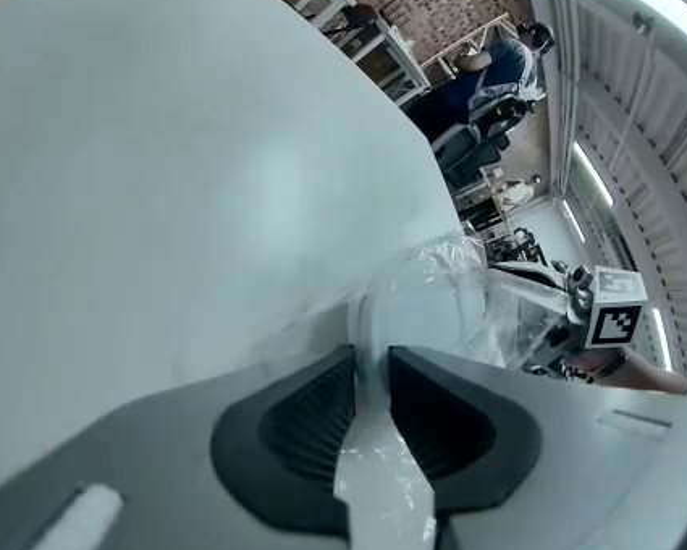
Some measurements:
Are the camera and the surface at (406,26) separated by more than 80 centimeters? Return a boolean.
True
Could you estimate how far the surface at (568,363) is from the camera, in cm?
24 centimeters.
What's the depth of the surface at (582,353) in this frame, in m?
0.22 meters.
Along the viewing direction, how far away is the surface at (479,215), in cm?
379 centimeters.
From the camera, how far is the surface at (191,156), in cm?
11 centimeters.
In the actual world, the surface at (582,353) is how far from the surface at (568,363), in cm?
3 centimeters.
